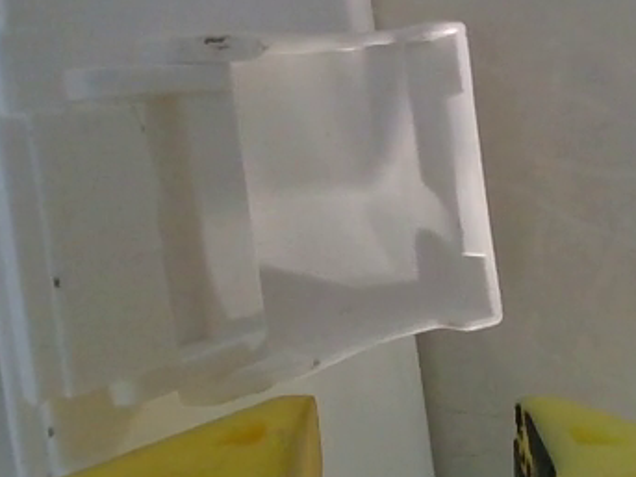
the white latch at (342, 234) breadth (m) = 0.047
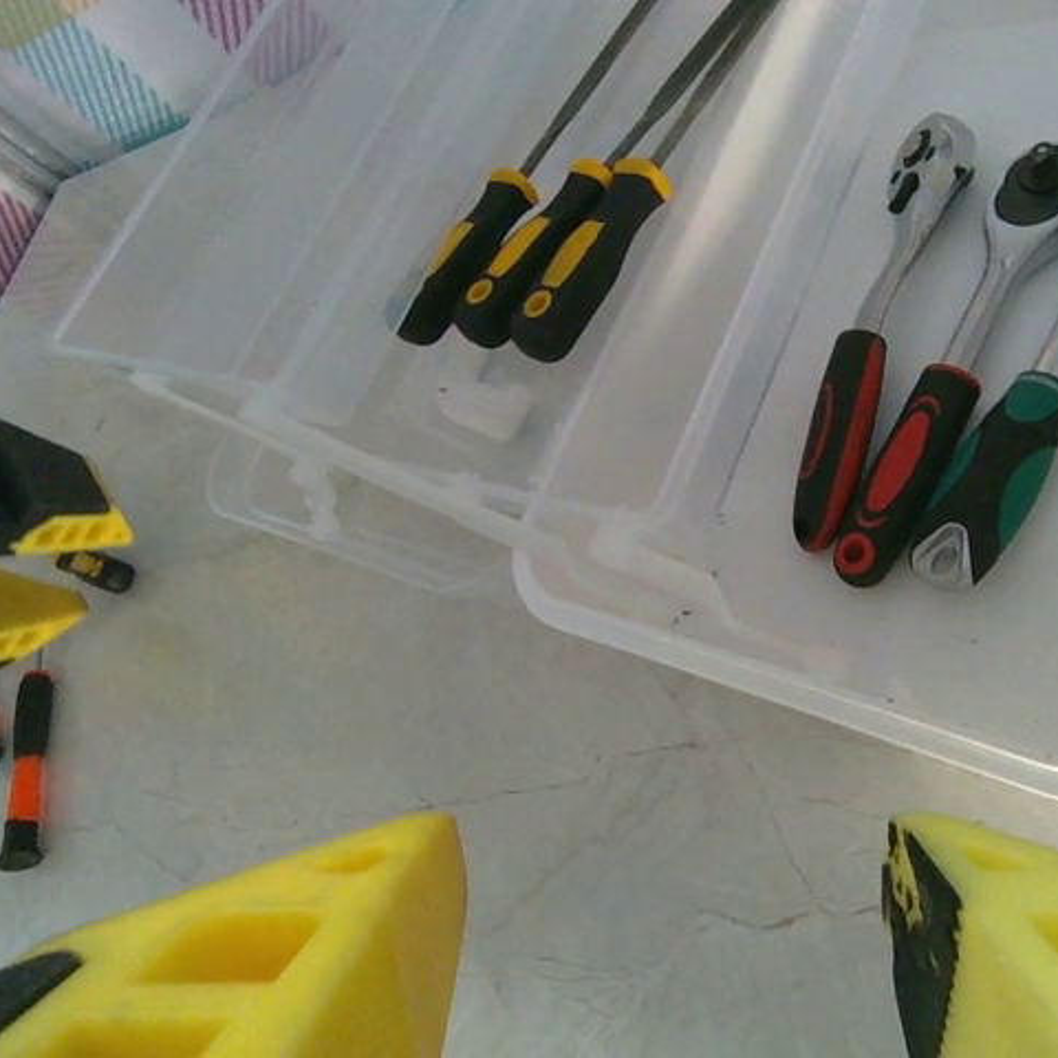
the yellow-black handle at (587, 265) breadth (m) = 0.016
